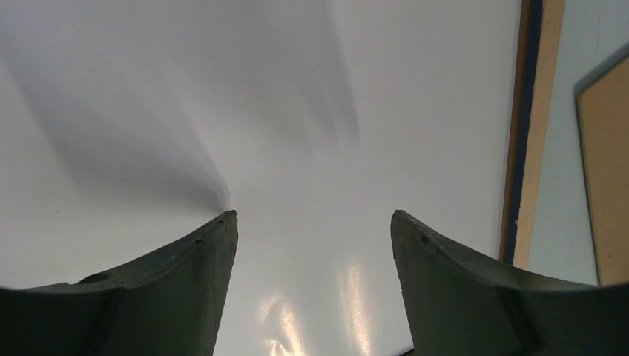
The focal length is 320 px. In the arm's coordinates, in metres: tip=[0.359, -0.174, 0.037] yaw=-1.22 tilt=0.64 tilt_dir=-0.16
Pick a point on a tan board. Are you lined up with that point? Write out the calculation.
Tan board: pixel (604, 99)
Where the gripper would land, going straight down: (297, 198)
Gap right in the image ≈ 0.232 m
Gap up in the image ≈ 0.045 m
Image right, in the arm's axes = (cos(yaw), sin(yaw)) = (cos(-1.22), sin(-1.22)) = (0.344, -0.939)
Image up, in the arm's axes = (-sin(yaw), cos(yaw)) = (0.939, 0.344)
Move = gap right × image right + gap up × image up = 0.232 × (0.344, -0.939) + 0.045 × (0.939, 0.344) = (0.122, -0.202) m
New position = tip + move = (0.359, -0.174) + (0.122, -0.202) = (0.481, -0.376) m
Distance to move = √(0.122² + (-0.202)²) = 0.236 m
Lined up (within 0.02 m)? 0.236 ≥ 0.02, so no
